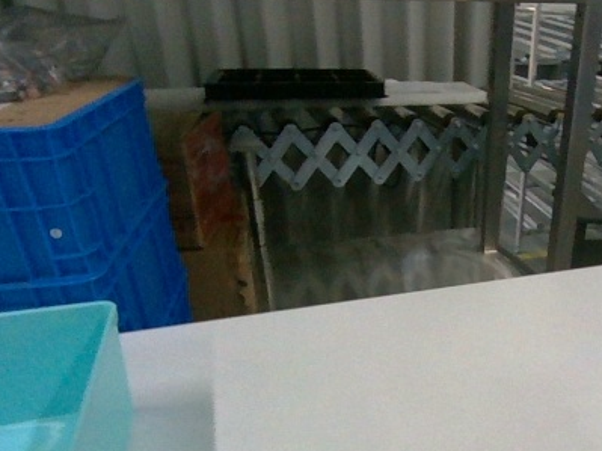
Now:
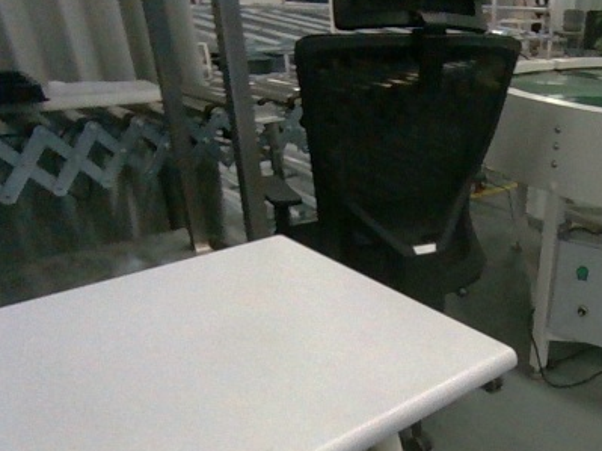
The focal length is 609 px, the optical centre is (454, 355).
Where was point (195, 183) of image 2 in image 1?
[499, 187]
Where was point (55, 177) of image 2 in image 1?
[378, 166]
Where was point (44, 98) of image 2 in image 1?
[383, 95]
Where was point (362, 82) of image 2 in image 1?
out of view
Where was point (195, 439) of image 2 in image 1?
out of view
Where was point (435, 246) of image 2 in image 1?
out of view
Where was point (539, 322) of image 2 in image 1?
out of view
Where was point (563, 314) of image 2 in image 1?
out of view
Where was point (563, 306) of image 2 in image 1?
out of view
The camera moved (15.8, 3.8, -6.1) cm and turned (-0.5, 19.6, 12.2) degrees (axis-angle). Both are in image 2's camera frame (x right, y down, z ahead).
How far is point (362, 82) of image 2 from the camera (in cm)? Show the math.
Match in image 1: out of view, so can't triangulate
Depth by eye ≈ 118.6 cm
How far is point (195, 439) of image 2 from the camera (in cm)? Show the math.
Match in image 1: out of view, so can't triangulate
Depth by eye ≈ 51.6 cm
